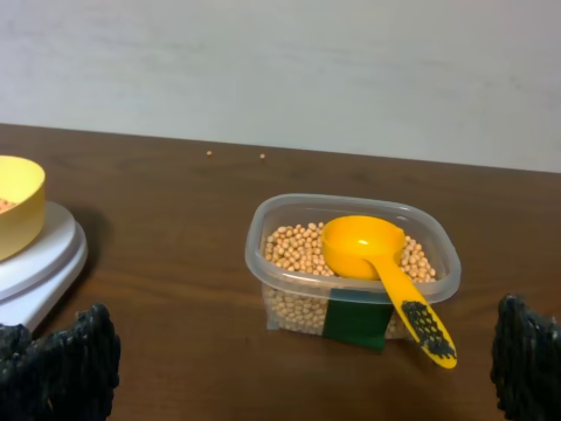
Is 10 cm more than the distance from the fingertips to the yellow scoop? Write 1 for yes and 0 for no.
0
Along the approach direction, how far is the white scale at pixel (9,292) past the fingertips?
roughly 14.9 cm
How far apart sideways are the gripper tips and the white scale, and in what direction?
21.0 cm to the left
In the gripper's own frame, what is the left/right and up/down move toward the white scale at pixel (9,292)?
21.0 cm to the left, 9.8 cm down
